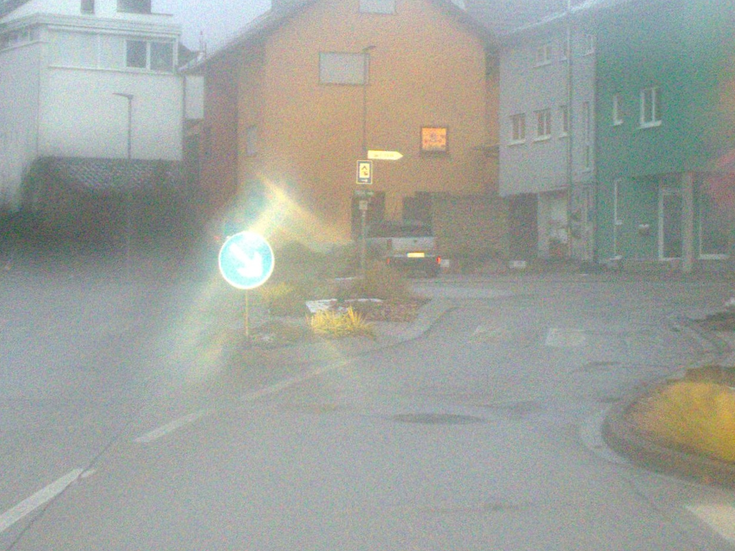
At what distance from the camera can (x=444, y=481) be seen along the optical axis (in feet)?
40.4

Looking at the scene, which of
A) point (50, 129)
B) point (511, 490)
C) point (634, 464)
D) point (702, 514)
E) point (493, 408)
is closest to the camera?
point (702, 514)

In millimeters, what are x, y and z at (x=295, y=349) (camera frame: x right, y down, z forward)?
(-764, 781, 21840)

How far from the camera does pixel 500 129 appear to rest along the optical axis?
7776cm

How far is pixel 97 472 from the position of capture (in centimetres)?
1207

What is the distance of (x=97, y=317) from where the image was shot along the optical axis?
853 inches

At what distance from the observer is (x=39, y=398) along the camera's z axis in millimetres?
17131

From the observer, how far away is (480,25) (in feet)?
254

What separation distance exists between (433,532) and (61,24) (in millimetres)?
51461

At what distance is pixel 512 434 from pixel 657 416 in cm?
155

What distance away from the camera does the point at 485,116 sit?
77.5m

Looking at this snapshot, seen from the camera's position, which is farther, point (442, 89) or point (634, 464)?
point (442, 89)

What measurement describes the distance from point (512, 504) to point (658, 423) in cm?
469

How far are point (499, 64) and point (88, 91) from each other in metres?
21.8

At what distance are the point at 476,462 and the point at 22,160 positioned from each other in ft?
166

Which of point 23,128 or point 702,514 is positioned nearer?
point 702,514

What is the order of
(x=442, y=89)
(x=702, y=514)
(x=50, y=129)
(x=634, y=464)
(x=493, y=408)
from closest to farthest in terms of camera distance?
(x=702, y=514), (x=634, y=464), (x=493, y=408), (x=50, y=129), (x=442, y=89)

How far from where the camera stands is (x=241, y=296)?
2187 cm

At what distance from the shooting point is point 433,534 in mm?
10091

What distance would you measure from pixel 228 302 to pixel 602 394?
6505 millimetres

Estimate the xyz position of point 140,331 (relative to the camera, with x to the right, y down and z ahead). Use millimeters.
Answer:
(-2410, 592, 21722)

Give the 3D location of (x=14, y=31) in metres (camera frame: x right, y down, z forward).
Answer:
(-10.91, -7.50, 63.02)

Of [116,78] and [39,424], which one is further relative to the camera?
[116,78]
